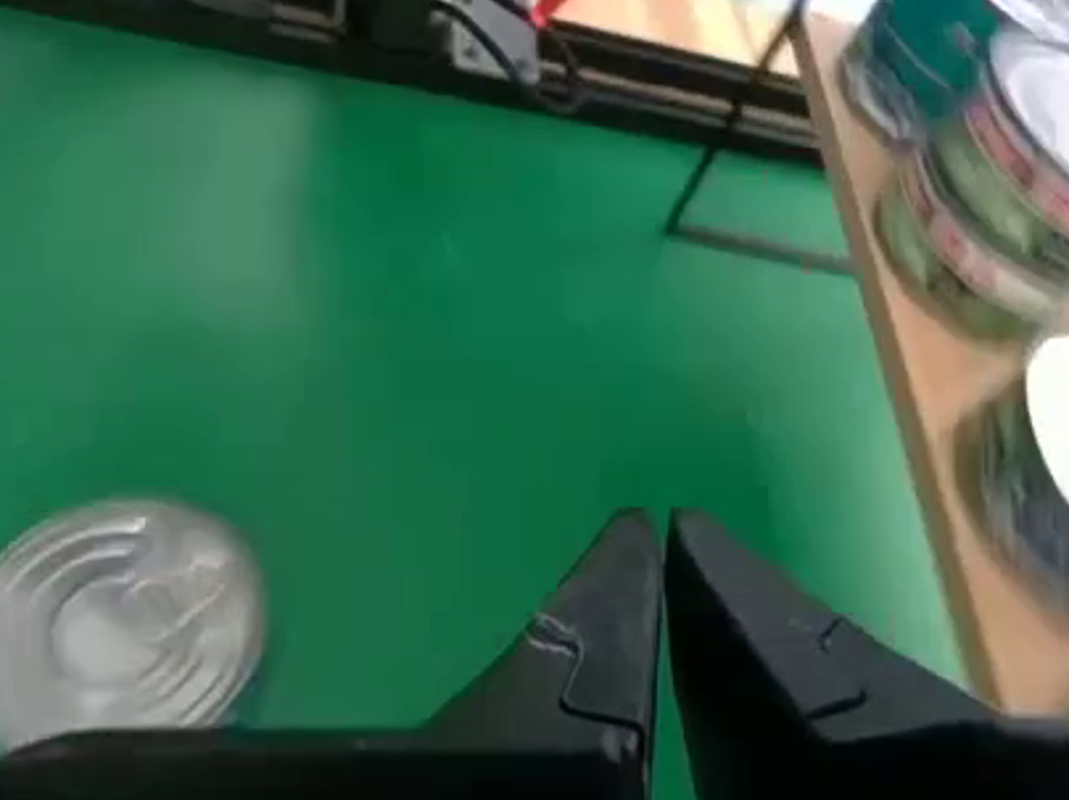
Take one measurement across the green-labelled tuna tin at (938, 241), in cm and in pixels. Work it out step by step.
Real size ≈ 6.6 cm
Edge pixels: (887, 190), (1029, 332)
Size in pixels = √((1029 − 887)² + (332 − 190)²) = 201 px
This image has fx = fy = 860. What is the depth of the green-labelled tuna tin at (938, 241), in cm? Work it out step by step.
Depth = focal length × real size / size in pixels = 860 × 6.6 / 201 = 28.2 cm
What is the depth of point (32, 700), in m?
0.248
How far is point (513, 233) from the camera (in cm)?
45.1
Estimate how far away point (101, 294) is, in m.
0.357
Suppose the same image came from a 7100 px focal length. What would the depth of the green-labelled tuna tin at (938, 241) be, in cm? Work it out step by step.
Depth = focal length × real size / size in pixels = 7100 × 6.6 / 201 = 233.1 cm
